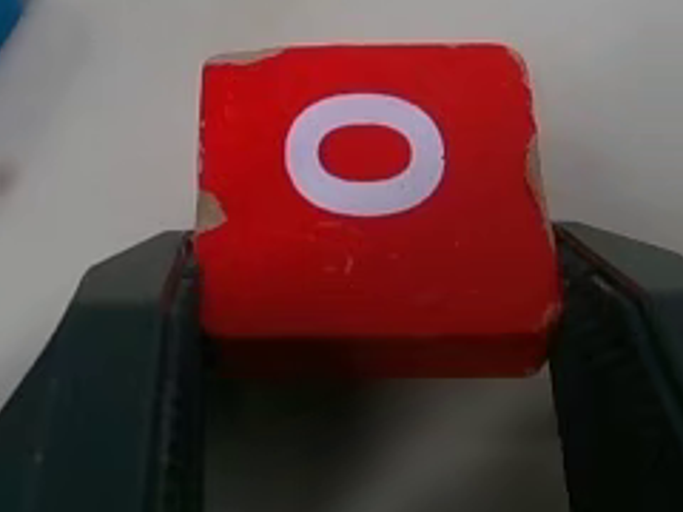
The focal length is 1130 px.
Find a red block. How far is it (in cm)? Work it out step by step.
Pixel: (371, 206)
Endpoints: (200, 210), (544, 210)
Size in the image = 544 - 200 = 344 px
Actual size ≈ 2.8 cm
Distance from the camera = focal length * actual size / size in the image = 1130 * 2.8 / 344 = 9.2 cm
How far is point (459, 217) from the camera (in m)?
0.092
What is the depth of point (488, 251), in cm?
9.0
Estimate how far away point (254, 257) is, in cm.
9.1
